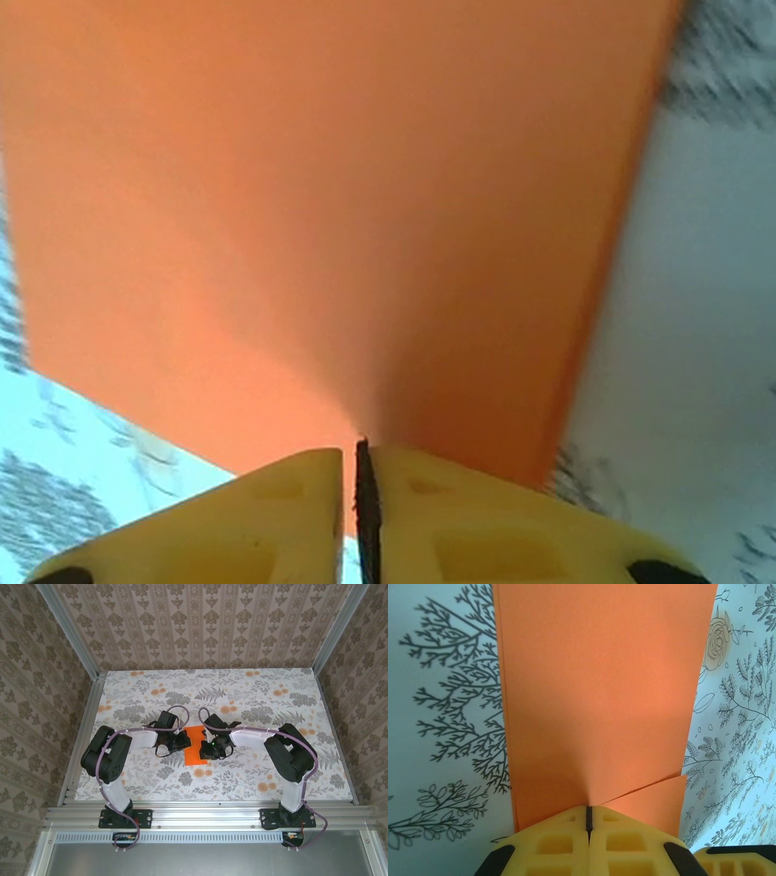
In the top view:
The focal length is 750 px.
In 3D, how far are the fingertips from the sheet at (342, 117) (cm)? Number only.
4
